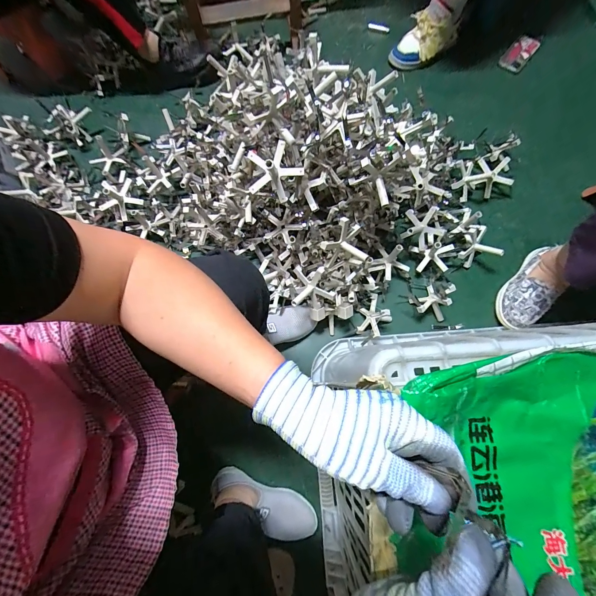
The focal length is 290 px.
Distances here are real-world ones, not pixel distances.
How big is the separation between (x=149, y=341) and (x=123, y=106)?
1.088 metres

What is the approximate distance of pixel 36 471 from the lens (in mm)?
227

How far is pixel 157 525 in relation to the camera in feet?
1.076

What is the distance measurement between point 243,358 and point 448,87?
1195 millimetres

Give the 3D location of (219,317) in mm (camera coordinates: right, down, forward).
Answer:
(-67, 17, 249)

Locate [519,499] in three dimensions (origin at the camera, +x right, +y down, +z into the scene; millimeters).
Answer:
(235, 214, 308)

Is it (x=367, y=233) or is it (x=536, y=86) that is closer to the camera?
(x=367, y=233)

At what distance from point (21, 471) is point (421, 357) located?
38.1 cm

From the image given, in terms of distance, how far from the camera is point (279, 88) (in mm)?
494

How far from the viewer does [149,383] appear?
346 millimetres

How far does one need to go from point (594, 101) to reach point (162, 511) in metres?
1.473

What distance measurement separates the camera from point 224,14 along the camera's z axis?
34.22 inches

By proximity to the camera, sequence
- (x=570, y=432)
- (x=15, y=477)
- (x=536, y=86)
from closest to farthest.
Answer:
1. (x=15, y=477)
2. (x=570, y=432)
3. (x=536, y=86)

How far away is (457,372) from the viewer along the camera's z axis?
307mm

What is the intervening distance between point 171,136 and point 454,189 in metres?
0.797

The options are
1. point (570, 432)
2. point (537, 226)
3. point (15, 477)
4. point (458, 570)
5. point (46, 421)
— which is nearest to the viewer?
point (458, 570)

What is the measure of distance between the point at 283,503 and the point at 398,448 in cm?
51.2

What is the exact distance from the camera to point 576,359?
32.6 centimetres

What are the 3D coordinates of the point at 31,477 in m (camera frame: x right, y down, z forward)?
(-0.204, 0.138, 0.223)

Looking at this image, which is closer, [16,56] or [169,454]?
[169,454]

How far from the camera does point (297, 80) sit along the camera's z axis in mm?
606

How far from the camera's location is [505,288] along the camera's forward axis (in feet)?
2.440

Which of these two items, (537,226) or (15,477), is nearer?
(15,477)
